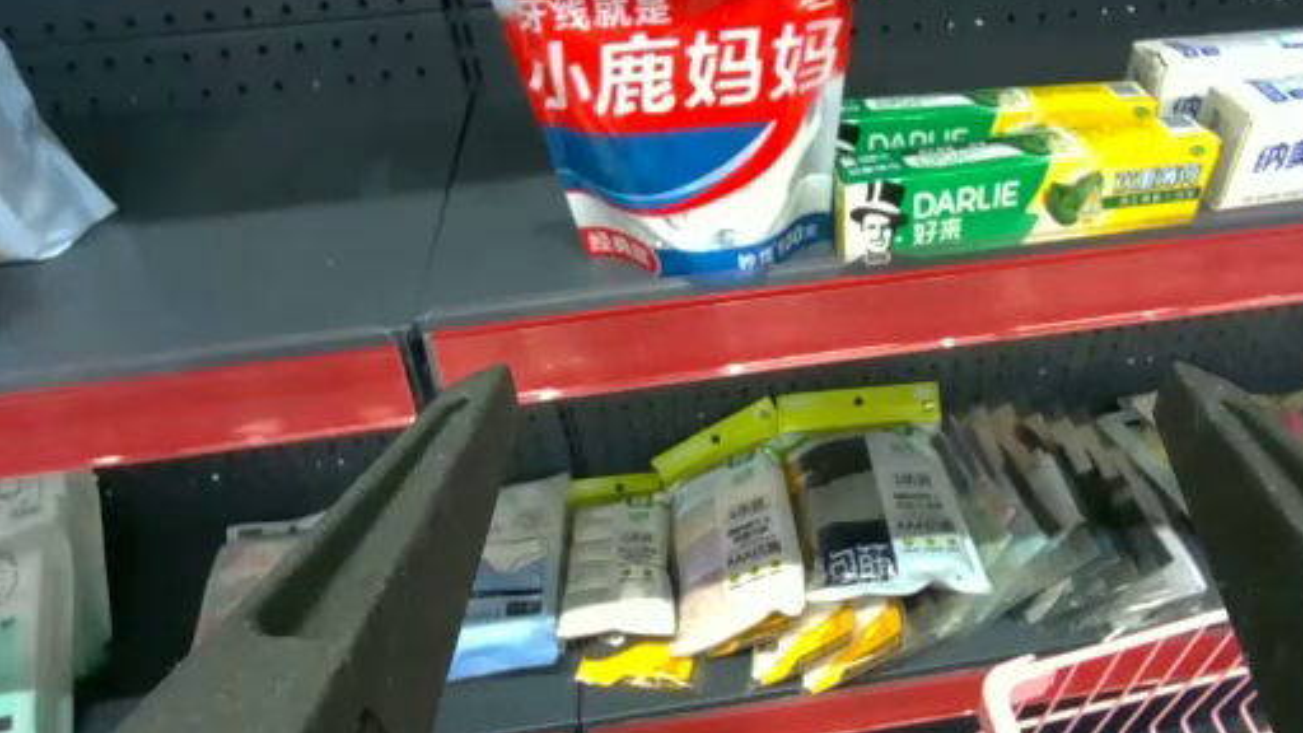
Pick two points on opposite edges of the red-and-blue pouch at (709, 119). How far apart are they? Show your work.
True span ≈ 13.3 cm
Edge pixels: (538, 119), (838, 119)
Span in pixels = 838 - 538 = 300 px
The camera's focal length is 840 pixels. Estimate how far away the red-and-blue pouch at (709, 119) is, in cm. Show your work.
Depth = focal length × true span / span in pixels = 840 × 13.3 / 300 = 37.2 cm
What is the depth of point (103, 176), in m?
0.521
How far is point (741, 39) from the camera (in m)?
0.344
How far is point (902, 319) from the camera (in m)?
0.418
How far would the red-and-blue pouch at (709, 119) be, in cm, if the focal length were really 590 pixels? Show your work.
Depth = focal length × true span / span in pixels = 590 × 13.3 / 300 = 26.2 cm
